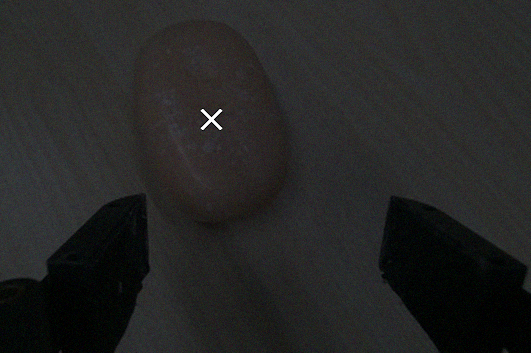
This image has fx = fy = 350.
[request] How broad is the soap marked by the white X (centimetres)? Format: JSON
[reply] {"answer_cm": 5.7}
